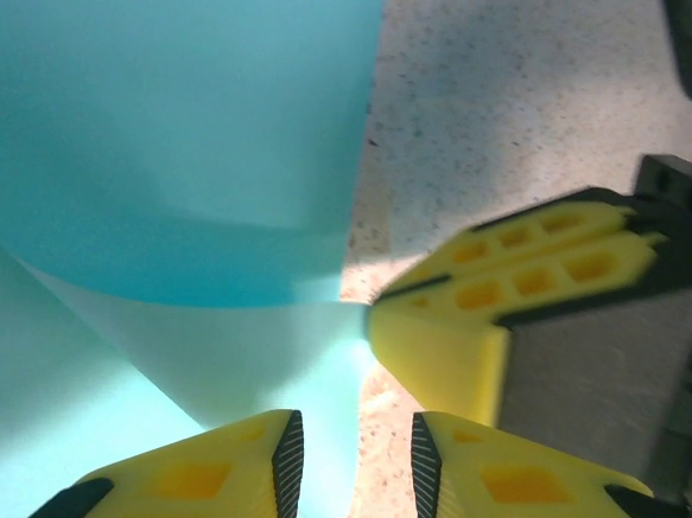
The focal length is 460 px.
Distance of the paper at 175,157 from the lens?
101 millimetres.

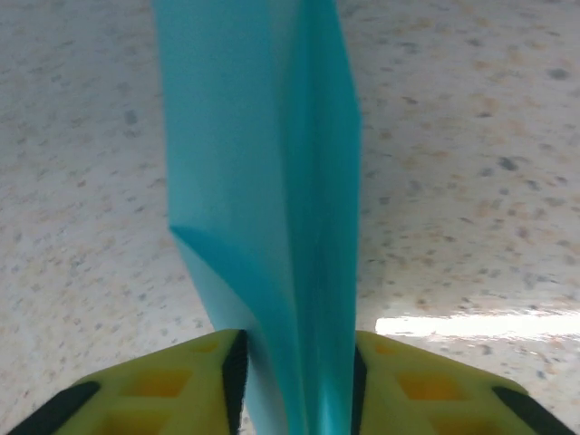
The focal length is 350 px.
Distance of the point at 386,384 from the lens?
63 millimetres.

